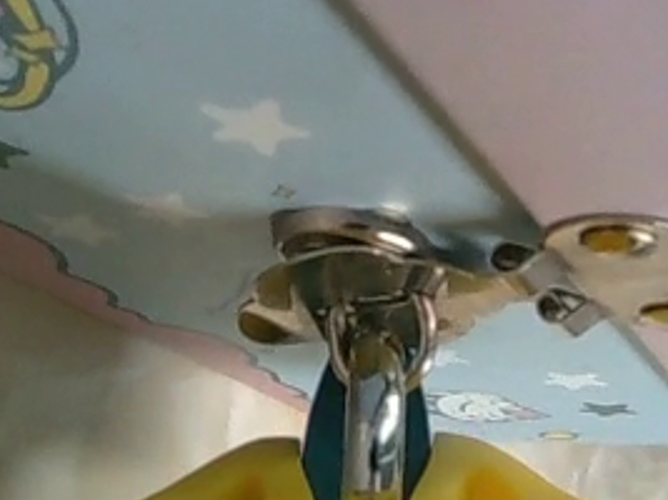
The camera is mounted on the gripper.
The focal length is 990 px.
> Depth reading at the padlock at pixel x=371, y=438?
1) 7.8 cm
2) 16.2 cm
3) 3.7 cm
1
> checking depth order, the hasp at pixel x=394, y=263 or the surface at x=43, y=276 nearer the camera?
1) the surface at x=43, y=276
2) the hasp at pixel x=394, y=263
2
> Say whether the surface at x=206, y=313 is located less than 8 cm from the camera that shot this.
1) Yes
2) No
2
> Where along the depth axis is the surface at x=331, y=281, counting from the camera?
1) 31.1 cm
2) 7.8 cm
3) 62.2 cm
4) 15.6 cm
2
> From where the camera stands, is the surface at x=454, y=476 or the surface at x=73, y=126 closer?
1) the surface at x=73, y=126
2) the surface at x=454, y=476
1
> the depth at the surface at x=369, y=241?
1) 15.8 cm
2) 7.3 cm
2
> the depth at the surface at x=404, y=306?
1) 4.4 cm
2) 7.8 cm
2
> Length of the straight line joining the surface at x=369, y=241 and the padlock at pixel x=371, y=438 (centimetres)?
1.6 cm.
